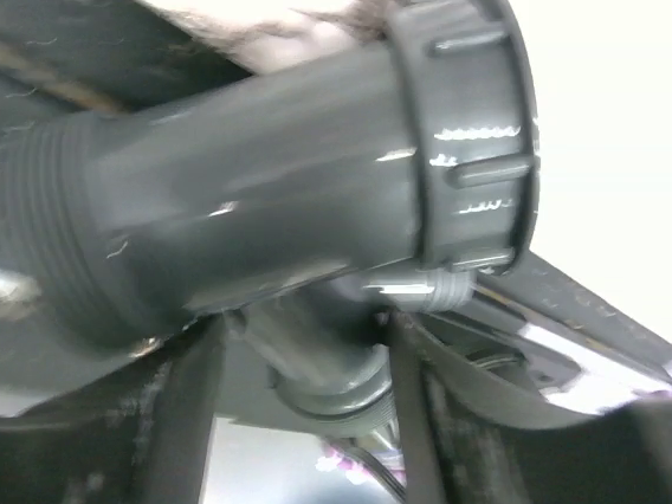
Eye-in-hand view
**Would the surface at (x=246, y=206) be more than 0.04 m from the camera in this shot? (yes/no)**
Yes

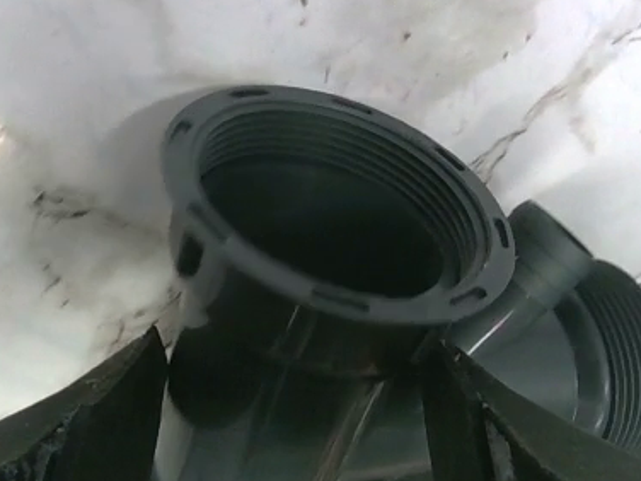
**Would the surface at (x=614, y=287) be more than 0.08 m from the camera in this shot? (yes/no)**
Yes

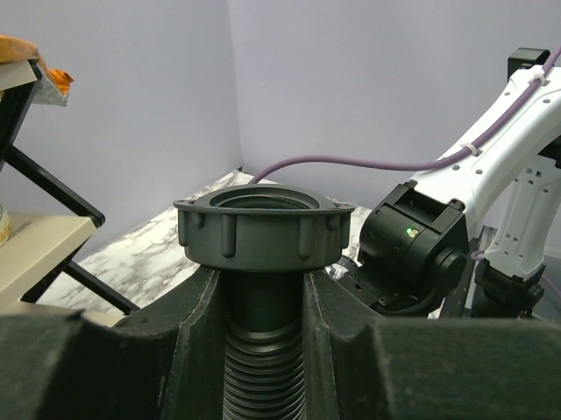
**Would the surface at (x=539, y=89) be more than 0.24 m from the camera in this shot? (yes/no)**
Yes

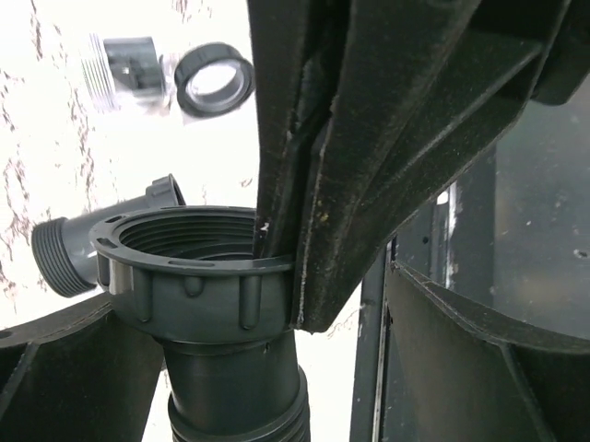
**Would the surface at (x=430, y=103) be more than 0.1 m from the camera in this shot? (yes/no)**
No

